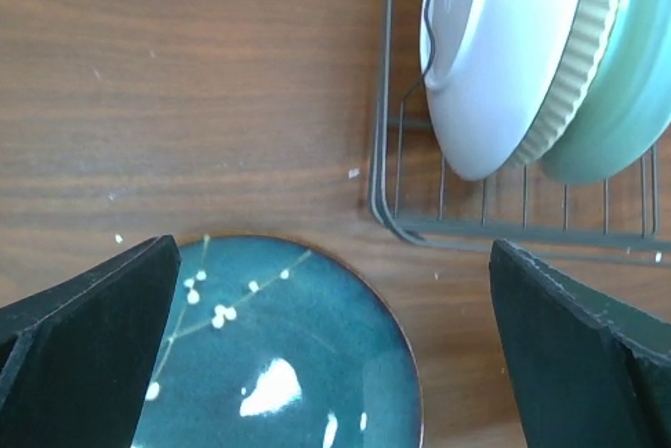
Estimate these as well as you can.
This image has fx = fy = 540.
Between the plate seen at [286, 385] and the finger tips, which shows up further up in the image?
the finger tips
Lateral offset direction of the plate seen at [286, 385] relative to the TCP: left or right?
left
